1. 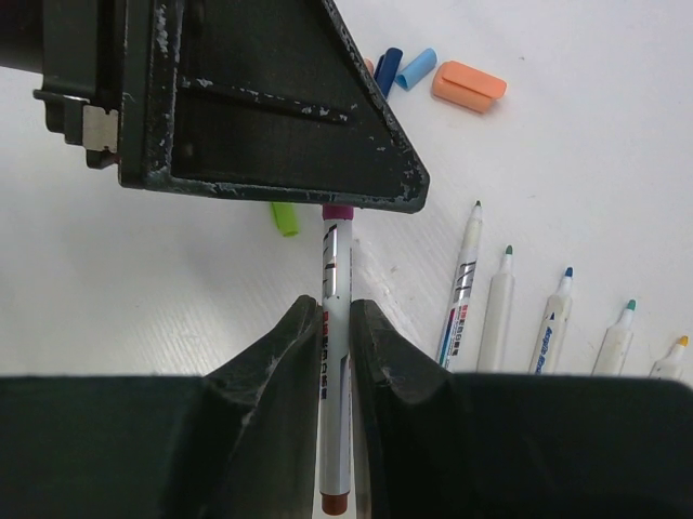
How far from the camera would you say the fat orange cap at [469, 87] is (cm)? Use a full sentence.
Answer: From where the picture was taken, the fat orange cap at [469, 87] is about 26.9 cm away.
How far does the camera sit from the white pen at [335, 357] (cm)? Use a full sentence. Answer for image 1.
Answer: In camera coordinates, the white pen at [335, 357] has a depth of 14.0 cm.
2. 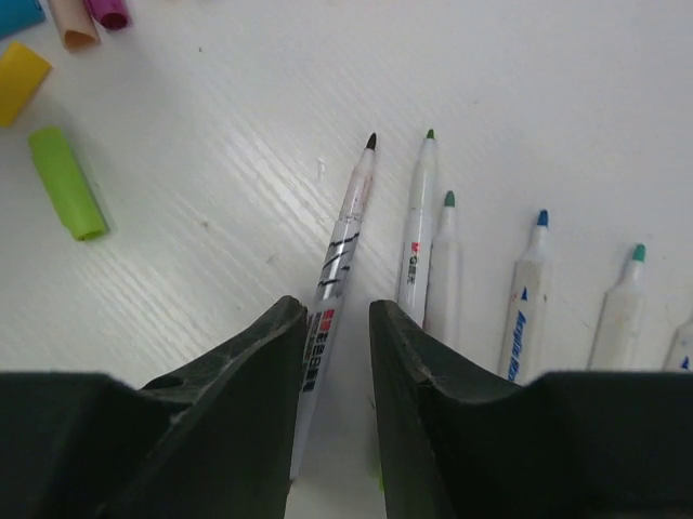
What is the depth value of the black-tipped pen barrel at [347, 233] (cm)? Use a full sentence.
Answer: The black-tipped pen barrel at [347, 233] has a depth from the camera of 16.1 cm.
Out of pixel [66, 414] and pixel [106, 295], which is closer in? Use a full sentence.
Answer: Of the two, pixel [66, 414] and pixel [106, 295], the one nearest the camera is pixel [66, 414].
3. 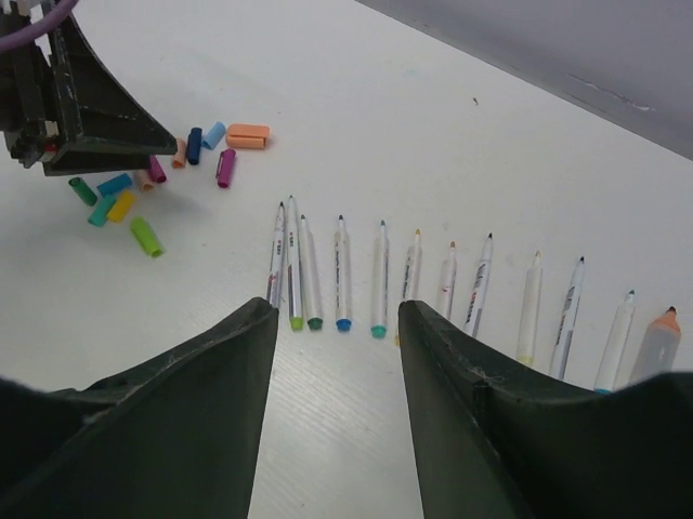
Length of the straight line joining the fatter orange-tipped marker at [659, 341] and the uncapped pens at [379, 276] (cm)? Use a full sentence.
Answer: Measured in 3D, the distance from the fatter orange-tipped marker at [659, 341] to the uncapped pens at [379, 276] is 24.1 cm.
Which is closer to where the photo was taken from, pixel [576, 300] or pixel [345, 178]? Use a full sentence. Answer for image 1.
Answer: Between pixel [576, 300] and pixel [345, 178], the one that comes first in depth is pixel [345, 178].
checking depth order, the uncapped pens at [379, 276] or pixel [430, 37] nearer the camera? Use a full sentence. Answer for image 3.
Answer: Of the uncapped pens at [379, 276] and pixel [430, 37], nearest the camera position is the uncapped pens at [379, 276].
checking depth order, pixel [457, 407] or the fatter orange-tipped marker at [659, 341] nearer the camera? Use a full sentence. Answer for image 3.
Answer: Of pixel [457, 407] and the fatter orange-tipped marker at [659, 341], nearest the camera position is pixel [457, 407].
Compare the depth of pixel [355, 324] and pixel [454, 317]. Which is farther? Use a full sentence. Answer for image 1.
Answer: Out of pixel [355, 324] and pixel [454, 317], the one further from the camera is pixel [454, 317].
